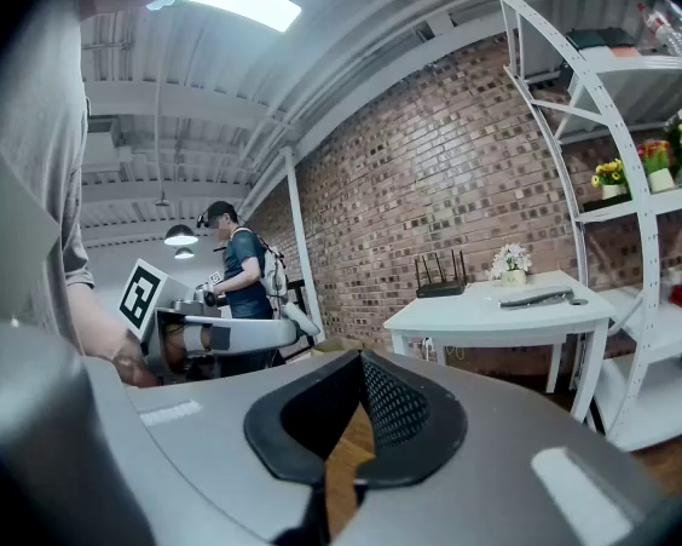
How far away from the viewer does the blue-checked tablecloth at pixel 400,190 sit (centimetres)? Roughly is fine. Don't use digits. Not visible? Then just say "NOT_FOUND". NOT_FOUND
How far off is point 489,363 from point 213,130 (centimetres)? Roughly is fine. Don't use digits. Three hundred sixty-two centimetres.
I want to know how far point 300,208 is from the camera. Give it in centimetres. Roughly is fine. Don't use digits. Two hundred eight centimetres.
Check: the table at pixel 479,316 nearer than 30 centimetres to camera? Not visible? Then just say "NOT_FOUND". No.
